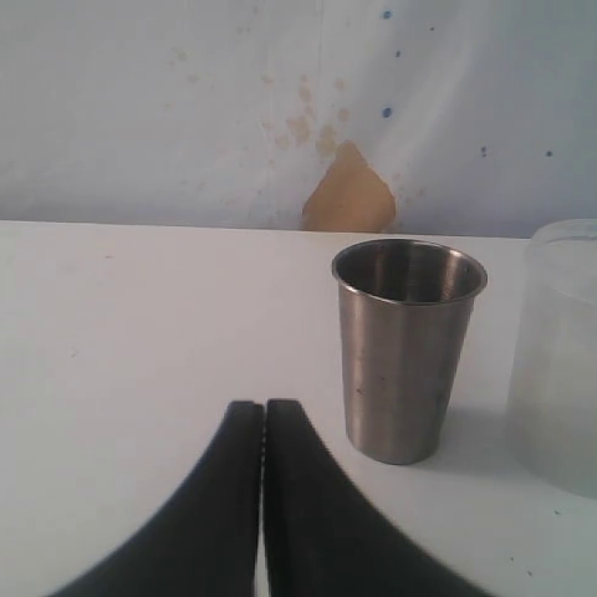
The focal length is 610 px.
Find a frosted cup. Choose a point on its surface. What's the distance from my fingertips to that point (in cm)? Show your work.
Where the fingertips would meet: pixel (261, 434), depth ≈ 12.0 cm
Frosted cup: pixel (580, 413), depth ≈ 34.0 cm
Forward = object depth − fingertip depth = 34.0 − 12.0 = 22.0 cm
Right of the fingertips ≈ 17.9 cm
Down from the fingertips ≈ 4.7 cm
Total distance = √(forward² + right² + down²) = √(22.0² + 17.9² + 4.7²) = 28.7 cm
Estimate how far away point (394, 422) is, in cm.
36.8
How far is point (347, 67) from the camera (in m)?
0.681
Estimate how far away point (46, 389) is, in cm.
45.7
